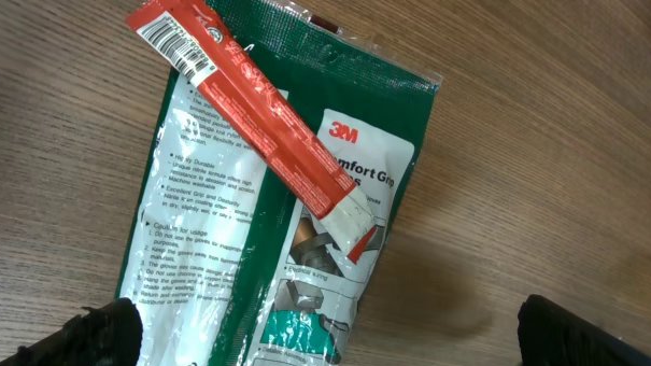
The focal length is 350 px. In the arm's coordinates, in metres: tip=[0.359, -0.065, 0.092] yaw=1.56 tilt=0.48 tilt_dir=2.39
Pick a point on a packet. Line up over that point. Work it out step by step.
Packet: pixel (242, 283)
Going straight down, the gripper lands at: (276, 241)
Gap right in the picture ≈ -0.017 m
Gap up in the picture ≈ -0.021 m
Picture right, in the arm's axes = (cos(yaw), sin(yaw)) = (cos(1.56), sin(1.56)) = (0.011, 1.000)
Picture up, in the arm's axes = (-sin(yaw), cos(yaw)) = (-1.000, 0.011)
Move = gap right * picture right + gap up * picture up = -0.017 * (0.011, 1.000) + (-0.021) * (-1.000, 0.011) = (0.021, -0.017) m
Goal = tip + move = (0.359, -0.065) + (0.021, -0.017) = (0.380, -0.082) m
Distance to move = sqrt(0.021^2 + (-0.017)^2) = 0.027 m
Lined up before the move (within 0.02 m)? 0.027 >= 0.02, so no
